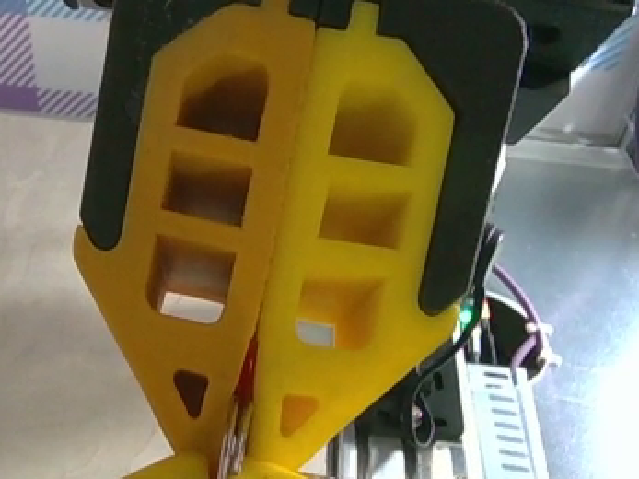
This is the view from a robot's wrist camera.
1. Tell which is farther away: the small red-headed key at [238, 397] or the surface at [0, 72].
the surface at [0, 72]
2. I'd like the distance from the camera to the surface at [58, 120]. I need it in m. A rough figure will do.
0.73 m
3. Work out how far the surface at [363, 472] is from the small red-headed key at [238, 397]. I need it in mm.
392 mm
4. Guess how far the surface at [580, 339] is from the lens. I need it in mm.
584 mm
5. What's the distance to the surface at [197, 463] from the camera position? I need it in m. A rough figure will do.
0.09 m
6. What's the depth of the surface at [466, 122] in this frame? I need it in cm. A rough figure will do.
9 cm
